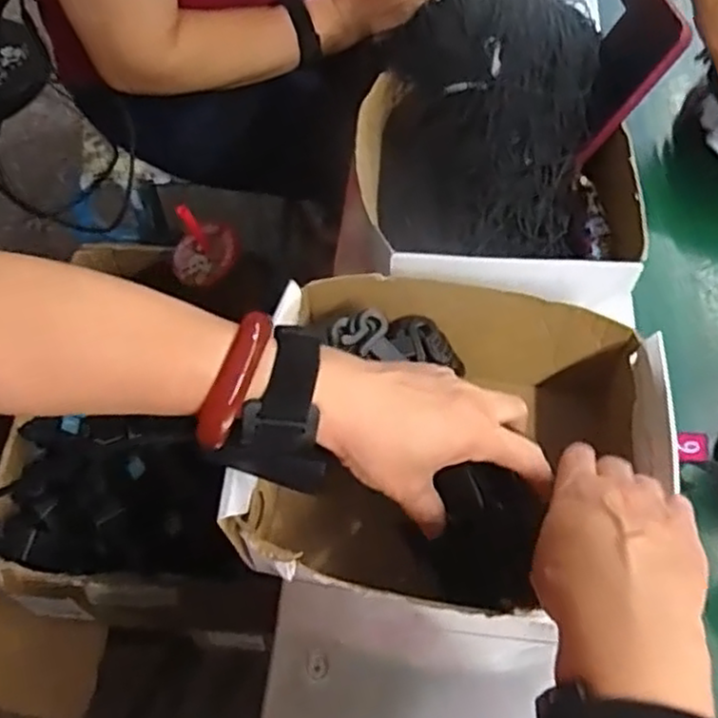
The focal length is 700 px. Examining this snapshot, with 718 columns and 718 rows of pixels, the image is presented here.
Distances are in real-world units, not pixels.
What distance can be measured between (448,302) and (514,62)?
19.9 centimetres

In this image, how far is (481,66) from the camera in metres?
0.538

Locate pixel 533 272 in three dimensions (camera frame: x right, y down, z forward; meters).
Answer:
(0.119, -0.059, 0.480)

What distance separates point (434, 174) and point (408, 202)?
1.17 inches

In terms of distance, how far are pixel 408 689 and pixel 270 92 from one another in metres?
0.650

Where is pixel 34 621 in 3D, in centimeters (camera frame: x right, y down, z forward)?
(-41.2, 33.3, 88.9)

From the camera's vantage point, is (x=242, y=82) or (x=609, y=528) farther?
(x=242, y=82)

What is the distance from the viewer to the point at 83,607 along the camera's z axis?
2.504 feet

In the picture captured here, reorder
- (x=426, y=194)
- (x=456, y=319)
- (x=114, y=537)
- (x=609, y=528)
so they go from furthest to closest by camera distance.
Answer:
(x=114, y=537) → (x=426, y=194) → (x=456, y=319) → (x=609, y=528)

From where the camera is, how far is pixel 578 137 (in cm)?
56.1

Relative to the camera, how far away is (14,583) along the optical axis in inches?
27.85

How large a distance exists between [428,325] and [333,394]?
168 millimetres

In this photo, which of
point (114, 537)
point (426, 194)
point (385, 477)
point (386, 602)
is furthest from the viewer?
point (114, 537)

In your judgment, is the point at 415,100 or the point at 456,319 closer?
the point at 456,319

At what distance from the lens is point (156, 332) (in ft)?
1.012

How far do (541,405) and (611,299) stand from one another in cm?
9.1

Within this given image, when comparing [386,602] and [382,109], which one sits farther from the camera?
[382,109]

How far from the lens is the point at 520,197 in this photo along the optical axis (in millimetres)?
537

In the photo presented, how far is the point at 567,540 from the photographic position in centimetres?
31.1

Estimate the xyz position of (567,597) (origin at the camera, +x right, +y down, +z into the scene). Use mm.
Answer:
(85, 98, 287)

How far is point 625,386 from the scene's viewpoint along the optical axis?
0.463 meters

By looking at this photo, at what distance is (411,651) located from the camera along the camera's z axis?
1.416 ft

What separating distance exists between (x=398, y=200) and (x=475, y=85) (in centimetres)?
10.5
